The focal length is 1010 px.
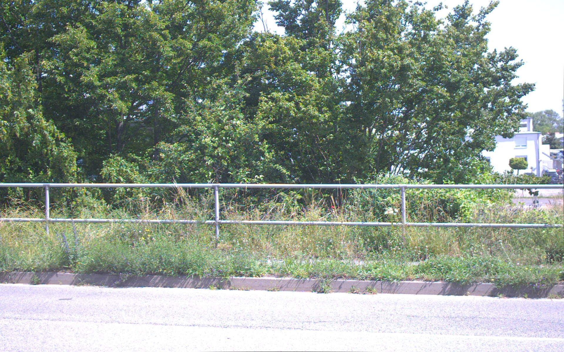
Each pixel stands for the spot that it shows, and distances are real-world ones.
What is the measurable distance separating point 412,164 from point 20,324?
36.6ft

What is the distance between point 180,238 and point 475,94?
23.4 feet

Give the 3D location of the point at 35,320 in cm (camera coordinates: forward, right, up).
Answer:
(994, -242, -145)

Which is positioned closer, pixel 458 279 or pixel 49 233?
pixel 458 279

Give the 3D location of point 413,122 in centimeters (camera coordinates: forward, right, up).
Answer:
(1961, 260, 98)

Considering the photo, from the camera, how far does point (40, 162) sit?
21418mm

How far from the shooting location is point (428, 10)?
20937 mm

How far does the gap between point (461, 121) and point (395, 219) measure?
10.4 feet

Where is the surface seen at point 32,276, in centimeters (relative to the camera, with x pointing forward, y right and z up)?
(1371, -338, -141)

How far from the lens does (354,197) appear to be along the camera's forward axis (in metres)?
19.3

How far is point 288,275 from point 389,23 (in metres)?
5.88

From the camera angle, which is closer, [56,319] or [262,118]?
[56,319]

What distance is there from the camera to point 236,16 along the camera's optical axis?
2006 cm

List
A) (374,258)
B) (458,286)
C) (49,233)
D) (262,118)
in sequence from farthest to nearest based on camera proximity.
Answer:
(262,118), (49,233), (374,258), (458,286)

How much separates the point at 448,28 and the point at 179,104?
6307 millimetres

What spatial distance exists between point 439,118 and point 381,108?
8.55 feet

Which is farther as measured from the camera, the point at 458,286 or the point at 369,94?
the point at 369,94

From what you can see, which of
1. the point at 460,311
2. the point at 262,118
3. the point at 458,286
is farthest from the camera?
the point at 262,118

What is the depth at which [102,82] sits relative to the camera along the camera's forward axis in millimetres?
18741

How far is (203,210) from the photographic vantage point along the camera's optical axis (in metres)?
16.5

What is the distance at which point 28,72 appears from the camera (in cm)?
2211

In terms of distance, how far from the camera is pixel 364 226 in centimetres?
1575

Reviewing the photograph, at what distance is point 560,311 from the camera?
11.0 meters
